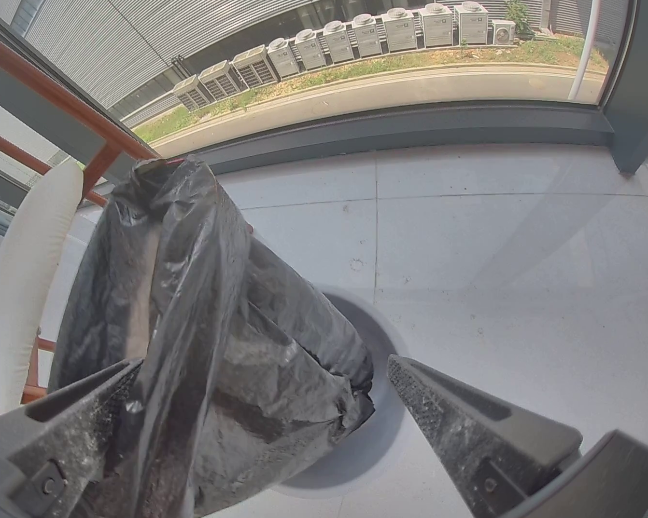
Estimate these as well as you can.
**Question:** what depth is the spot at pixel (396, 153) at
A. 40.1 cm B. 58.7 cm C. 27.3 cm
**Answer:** B.

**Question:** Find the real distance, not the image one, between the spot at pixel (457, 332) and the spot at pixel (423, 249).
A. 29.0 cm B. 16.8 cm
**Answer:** B.

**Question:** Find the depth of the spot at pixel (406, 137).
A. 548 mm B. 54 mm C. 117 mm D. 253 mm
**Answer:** A.

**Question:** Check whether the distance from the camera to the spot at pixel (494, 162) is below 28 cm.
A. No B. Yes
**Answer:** A.

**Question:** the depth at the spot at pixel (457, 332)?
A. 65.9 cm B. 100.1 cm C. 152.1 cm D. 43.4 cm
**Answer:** D.

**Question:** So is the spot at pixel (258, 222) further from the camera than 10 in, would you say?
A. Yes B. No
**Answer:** A.

